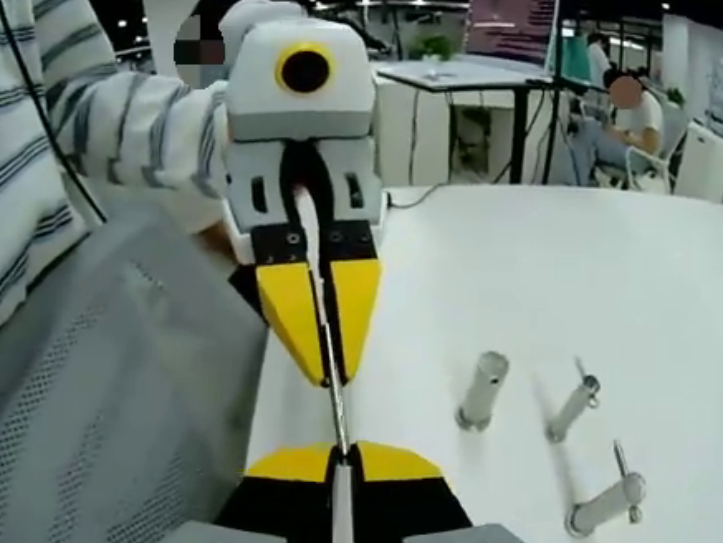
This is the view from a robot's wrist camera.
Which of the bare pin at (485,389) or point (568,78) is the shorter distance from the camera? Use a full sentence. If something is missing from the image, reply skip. Of the bare pin at (485,389) and point (568,78), the lower depth value goes to the bare pin at (485,389).
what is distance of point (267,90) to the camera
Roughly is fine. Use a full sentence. Point (267,90) sits 15 cm from the camera.
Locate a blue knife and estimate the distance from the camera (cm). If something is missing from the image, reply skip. skip
